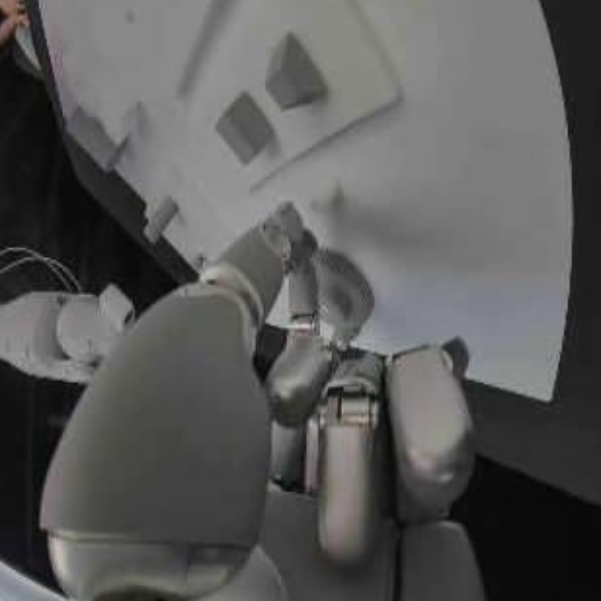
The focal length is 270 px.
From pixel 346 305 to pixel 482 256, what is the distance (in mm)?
81

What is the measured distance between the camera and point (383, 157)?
3.83 inches

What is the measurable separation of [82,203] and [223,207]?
55.32 inches

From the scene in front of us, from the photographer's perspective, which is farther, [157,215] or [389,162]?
[157,215]

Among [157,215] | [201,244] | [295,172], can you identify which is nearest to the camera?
[295,172]

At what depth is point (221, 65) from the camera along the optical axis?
10.0 cm

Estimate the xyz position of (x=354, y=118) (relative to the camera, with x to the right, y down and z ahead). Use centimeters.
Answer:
(2.0, -5.1, 8.7)

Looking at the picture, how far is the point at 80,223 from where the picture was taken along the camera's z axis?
1046 millimetres

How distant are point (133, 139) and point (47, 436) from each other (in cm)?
129.2

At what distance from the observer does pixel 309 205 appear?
140 millimetres

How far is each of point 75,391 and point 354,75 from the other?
1.288m

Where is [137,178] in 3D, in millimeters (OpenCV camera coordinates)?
(-169, -110, 242)

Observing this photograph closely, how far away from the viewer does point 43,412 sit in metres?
0.769

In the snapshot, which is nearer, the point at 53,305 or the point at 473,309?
the point at 473,309

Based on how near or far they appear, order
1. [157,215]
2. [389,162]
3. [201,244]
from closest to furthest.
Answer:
[389,162], [157,215], [201,244]

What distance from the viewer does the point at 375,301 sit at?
0.162 metres

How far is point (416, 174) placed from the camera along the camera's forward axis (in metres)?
0.094

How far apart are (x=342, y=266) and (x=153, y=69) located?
142 mm

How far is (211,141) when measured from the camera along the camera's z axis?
0.141 m

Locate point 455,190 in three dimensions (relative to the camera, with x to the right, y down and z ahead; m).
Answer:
(0.057, -0.033, 0.088)

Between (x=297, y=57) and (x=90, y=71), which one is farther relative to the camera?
(x=90, y=71)

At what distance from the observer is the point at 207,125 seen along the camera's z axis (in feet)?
0.437
